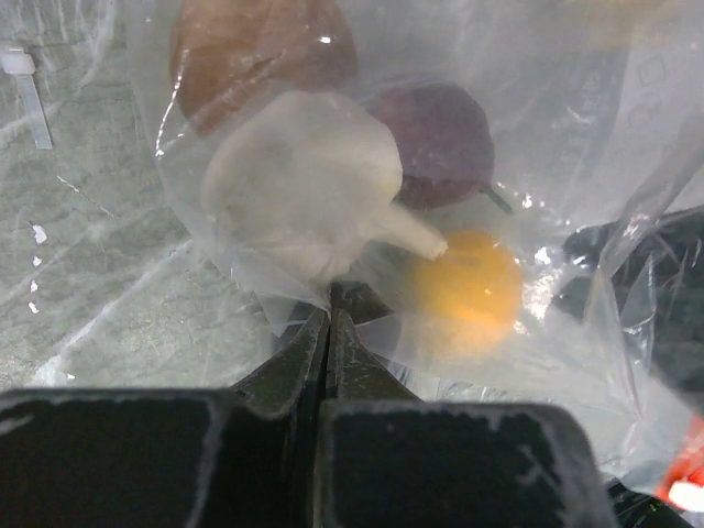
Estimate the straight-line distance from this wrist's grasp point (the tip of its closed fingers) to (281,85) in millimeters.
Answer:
100

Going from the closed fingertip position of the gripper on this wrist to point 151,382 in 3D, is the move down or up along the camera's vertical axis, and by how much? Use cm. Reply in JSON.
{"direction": "down", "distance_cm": 3.5}

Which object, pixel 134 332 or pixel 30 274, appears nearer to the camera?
pixel 30 274

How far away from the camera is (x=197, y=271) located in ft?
0.63

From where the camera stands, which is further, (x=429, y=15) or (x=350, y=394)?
(x=429, y=15)

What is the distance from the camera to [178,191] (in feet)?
0.58

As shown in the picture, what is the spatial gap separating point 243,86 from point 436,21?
9.9 centimetres

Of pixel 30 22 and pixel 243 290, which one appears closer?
pixel 30 22

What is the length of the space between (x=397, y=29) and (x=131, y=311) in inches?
6.82

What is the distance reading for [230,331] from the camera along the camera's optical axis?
8.21 inches

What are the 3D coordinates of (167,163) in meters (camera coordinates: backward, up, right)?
(-0.173, 0.042, -0.074)

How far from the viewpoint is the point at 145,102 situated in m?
0.16

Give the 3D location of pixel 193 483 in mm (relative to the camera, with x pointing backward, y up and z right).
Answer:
(-32, -16, -12)

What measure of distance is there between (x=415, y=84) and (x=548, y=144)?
3.56 inches

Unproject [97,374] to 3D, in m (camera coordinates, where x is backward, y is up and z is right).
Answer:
(-0.189, -0.048, -0.112)

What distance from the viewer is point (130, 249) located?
0.18 meters

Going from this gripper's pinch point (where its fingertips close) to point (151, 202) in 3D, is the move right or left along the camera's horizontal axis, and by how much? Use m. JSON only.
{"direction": "left", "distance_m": 0.083}

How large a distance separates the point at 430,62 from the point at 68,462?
0.21 metres

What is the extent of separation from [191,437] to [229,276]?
171 millimetres

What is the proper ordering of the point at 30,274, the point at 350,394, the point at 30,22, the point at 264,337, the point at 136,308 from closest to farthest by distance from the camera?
the point at 350,394 → the point at 30,22 → the point at 30,274 → the point at 136,308 → the point at 264,337

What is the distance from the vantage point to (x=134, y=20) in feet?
0.51

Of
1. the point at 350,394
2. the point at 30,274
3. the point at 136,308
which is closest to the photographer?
the point at 350,394

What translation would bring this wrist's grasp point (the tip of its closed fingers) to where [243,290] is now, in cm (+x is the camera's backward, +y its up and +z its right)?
(-5.5, 0.7, -5.2)

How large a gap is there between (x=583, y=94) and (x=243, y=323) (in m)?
0.22

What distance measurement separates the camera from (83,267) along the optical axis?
6.82 inches

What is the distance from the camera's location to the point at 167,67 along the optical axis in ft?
0.53

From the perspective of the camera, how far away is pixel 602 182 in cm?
24.6
